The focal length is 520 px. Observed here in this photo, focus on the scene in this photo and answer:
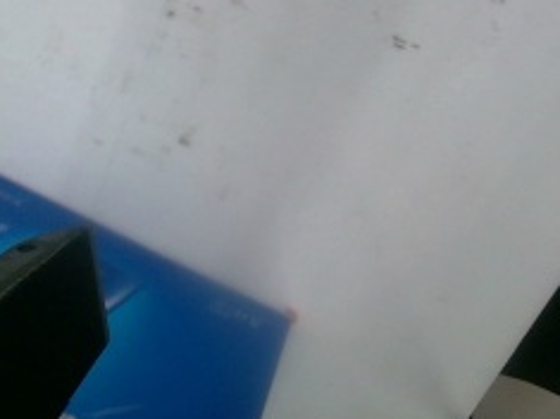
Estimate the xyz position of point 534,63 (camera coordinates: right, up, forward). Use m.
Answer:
(0.147, 0.084, 0.292)

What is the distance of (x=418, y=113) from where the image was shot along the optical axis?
307mm

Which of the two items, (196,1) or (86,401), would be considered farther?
(196,1)

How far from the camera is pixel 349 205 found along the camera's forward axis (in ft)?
1.068

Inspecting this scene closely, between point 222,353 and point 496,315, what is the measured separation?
7.08 inches

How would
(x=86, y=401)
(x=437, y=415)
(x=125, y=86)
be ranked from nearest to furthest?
(x=86, y=401), (x=125, y=86), (x=437, y=415)

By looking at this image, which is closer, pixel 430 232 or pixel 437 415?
pixel 430 232

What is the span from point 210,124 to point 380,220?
0.122 metres

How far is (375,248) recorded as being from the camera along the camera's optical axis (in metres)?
0.329

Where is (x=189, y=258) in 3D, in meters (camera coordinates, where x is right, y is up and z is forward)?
(-0.060, -0.033, 0.349)

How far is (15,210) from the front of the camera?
31.7 centimetres

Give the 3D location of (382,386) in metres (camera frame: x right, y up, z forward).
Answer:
(0.071, -0.123, 0.351)

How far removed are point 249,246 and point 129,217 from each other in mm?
82

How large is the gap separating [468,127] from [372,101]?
0.193 ft

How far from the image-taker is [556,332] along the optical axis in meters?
0.436

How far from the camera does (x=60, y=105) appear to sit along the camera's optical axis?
33.6 cm

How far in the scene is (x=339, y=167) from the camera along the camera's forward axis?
321 millimetres

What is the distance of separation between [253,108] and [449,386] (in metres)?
0.227

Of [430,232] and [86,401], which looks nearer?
[86,401]

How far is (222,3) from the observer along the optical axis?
1.010 feet

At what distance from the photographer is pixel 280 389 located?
363mm

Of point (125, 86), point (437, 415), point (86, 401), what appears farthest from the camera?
point (437, 415)

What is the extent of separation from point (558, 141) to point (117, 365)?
0.889ft
